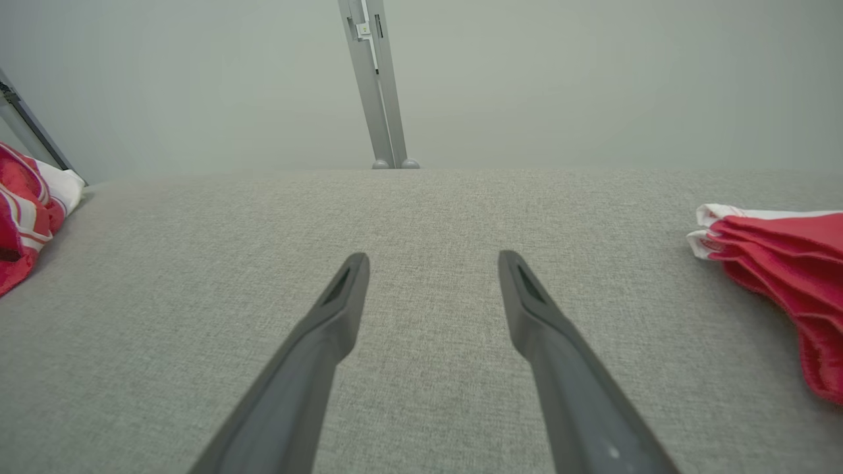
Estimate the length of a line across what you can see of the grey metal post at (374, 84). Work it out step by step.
Real size ~ 7.5 cm
Edges: (357, 88), (394, 80)
Apparent size = sqrt((394 - 357)**2 + (88 - 80)**2) = 38 px
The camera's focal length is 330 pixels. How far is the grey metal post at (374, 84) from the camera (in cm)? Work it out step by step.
Depth = focal length * real size / apparent size = 330 * 7.5 / 38 = 65.1 cm
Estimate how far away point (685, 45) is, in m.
0.470
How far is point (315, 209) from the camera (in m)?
0.304
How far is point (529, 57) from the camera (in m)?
0.532
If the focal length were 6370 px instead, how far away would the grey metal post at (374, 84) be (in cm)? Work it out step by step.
Depth = focal length * real size / apparent size = 6370 * 7.5 / 38 = 1257.2 cm
